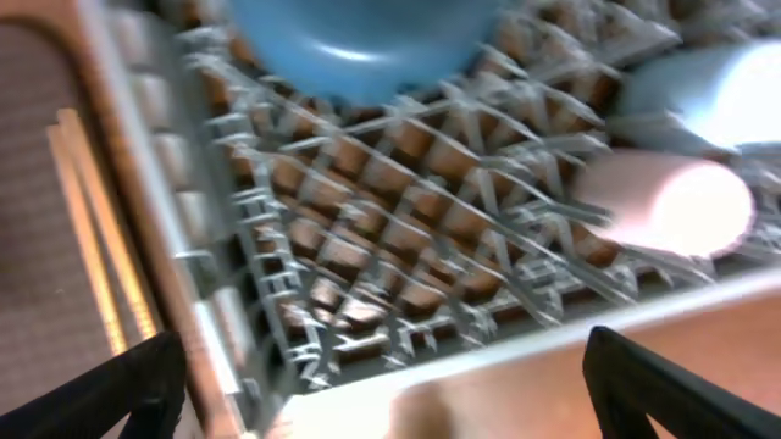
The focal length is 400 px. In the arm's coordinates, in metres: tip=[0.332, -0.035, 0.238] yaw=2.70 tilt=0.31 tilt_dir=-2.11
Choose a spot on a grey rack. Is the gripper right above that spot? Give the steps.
Grey rack: at (402, 243)
Going straight down, the gripper lands at: (378, 225)
Error right in the picture ~ 0.020 m
Error up in the picture ~ -0.016 m
Picture right, in the arm's axes = (cos(yaw), sin(yaw)) = (cos(2.70), sin(2.70)) = (-0.904, 0.427)
Picture up, in the arm's axes = (-sin(yaw), cos(yaw)) = (-0.427, -0.904)
Move = error right * picture right + error up * picture up = 0.020 * (-0.904, 0.427) + (-0.016) * (-0.427, -0.904) = (-0.011, 0.023) m
Target = tip + move = (0.332, -0.035) + (-0.011, 0.023) = (0.321, -0.012) m
Distance to move = sqrt((-0.011)**2 + 0.023**2) = 0.025 m
Lined up (within 0.02 m)? 0.025 >= 0.02, so no
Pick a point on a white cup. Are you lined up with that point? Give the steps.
White cup: at (671, 200)
Going straight down, the gripper lands at: (378, 225)
Error right in the picture ~ 0.174 m
Error up in the picture ~ 0.030 m
Picture right, in the arm's axes = (cos(yaw), sin(yaw)) = (cos(2.70), sin(2.70)) = (-0.904, 0.427)
Picture up, in the arm's axes = (-sin(yaw), cos(yaw)) = (-0.427, -0.904)
Move = error right * picture right + error up * picture up = 0.174 * (-0.904, 0.427) + 0.030 * (-0.427, -0.904) = (-0.170, 0.047) m
Target = tip + move = (0.332, -0.035) + (-0.170, 0.047) = (0.162, 0.012) m
Distance to move = sqrt((-0.170)**2 + 0.047**2) = 0.176 m
Lined up (within 0.02 m)? 0.176 >= 0.02, so no
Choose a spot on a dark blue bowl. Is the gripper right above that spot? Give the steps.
Dark blue bowl: at (354, 37)
Going straight down, the gripper lands at: (378, 225)
Error right in the picture ~ -0.016 m
Error up in the picture ~ 0.123 m
Picture right, in the arm's axes = (cos(yaw), sin(yaw)) = (cos(2.70), sin(2.70)) = (-0.904, 0.427)
Picture up, in the arm's axes = (-sin(yaw), cos(yaw)) = (-0.427, -0.904)
Move = error right * picture right + error up * picture up = -0.016 * (-0.904, 0.427) + 0.123 * (-0.427, -0.904) = (-0.038, -0.118) m
Target = tip + move = (0.332, -0.035) + (-0.038, -0.118) = (0.294, -0.153) m
Distance to move = sqrt((-0.038)**2 + (-0.118)**2) = 0.124 m
Lined up (within 0.02 m)? 0.124 >= 0.02, so no
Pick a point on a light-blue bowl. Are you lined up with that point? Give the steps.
Light-blue bowl: at (720, 98)
Going straight down, the gripper lands at: (378, 225)
Error right in the picture ~ 0.198 m
Error up in the picture ~ 0.090 m
Picture right, in the arm's axes = (cos(yaw), sin(yaw)) = (cos(2.70), sin(2.70)) = (-0.904, 0.427)
Picture up, in the arm's axes = (-sin(yaw), cos(yaw)) = (-0.427, -0.904)
Move = error right * picture right + error up * picture up = 0.198 * (-0.904, 0.427) + 0.090 * (-0.427, -0.904) = (-0.217, 0.003) m
Target = tip + move = (0.332, -0.035) + (-0.217, 0.003) = (0.115, -0.032) m
Distance to move = sqrt((-0.217)**2 + 0.003**2) = 0.217 m
Lined up (within 0.02 m)? 0.217 >= 0.02, so no
